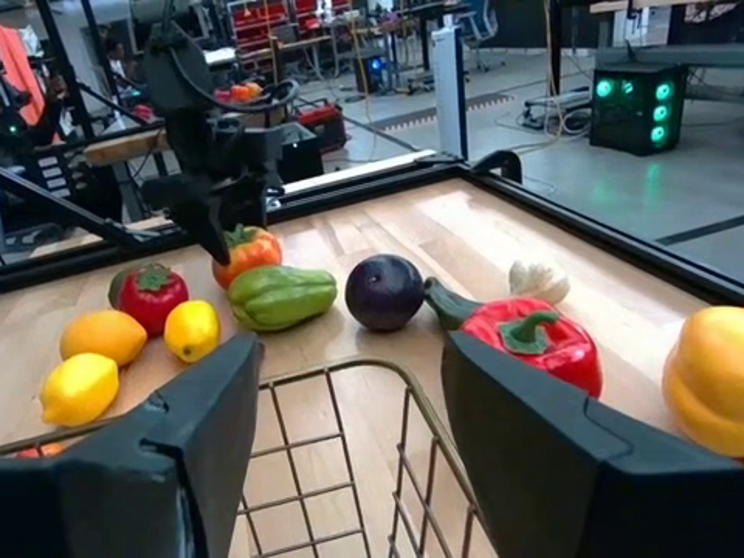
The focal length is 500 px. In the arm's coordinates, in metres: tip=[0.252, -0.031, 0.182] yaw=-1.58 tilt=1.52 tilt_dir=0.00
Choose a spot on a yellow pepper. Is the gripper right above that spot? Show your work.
Yellow pepper: pixel (727, 386)
Spot straight below the gripper: below the picture
Error right in the picture: about 0.184 m
Error up in the picture: about 0.114 m
Picture right, in the arm's axes = (cos(yaw), sin(yaw)) = (cos(-1.58), sin(-1.58)) = (-0.009, -1.000)
Picture up, in the arm's axes = (-sin(yaw), cos(yaw)) = (1.000, -0.009)
Move = error right * picture right + error up * picture up = 0.184 * (-0.009, -1.000) + 0.114 * (1.000, -0.009) = (0.112, -0.185) m
Target = tip + move = (0.252, -0.031) + (0.112, -0.185) = (0.364, -0.216) m
Length of the move = sqrt(0.112^2 + (-0.185)^2) = 0.216 m
Lined up (within 0.02 m)? 0.216 >= 0.02, so no
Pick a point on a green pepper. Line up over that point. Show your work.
Green pepper: pixel (279, 295)
Spot straight below the gripper: below the picture
Error right in the picture: about -0.053 m
Error up in the picture: about 0.312 m
Picture right, in the arm's axes = (cos(yaw), sin(yaw)) = (cos(-1.58), sin(-1.58)) = (-0.009, -1.000)
Picture up, in the arm's axes = (-sin(yaw), cos(yaw)) = (1.000, -0.009)
Move = error right * picture right + error up * picture up = -0.053 * (-0.009, -1.000) + 0.312 * (1.000, -0.009) = (0.312, 0.050) m
Target = tip + move = (0.252, -0.031) + (0.312, 0.050) = (0.564, 0.019) m
Length of the move = sqrt(0.312^2 + 0.050^2) = 0.316 m
Lined up before the move (within 0.02 m)? 0.316 >= 0.02, so no
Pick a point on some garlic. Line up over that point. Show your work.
Garlic: pixel (538, 278)
Spot straight below the gripper: below the picture
Error right in the picture: about 0.164 m
Error up in the picture: about 0.288 m
Picture right, in the arm's axes = (cos(yaw), sin(yaw)) = (cos(-1.58), sin(-1.58)) = (-0.009, -1.000)
Picture up, in the arm's axes = (-sin(yaw), cos(yaw)) = (1.000, -0.009)
Move = error right * picture right + error up * picture up = 0.164 * (-0.009, -1.000) + 0.288 * (1.000, -0.009) = (0.287, -0.167) m
Target = tip + move = (0.252, -0.031) + (0.287, -0.167) = (0.539, -0.198) m
Length of the move = sqrt(0.287^2 + (-0.167)^2) = 0.332 m
Lined up before the move (within 0.02 m)? 0.332 >= 0.02, so no
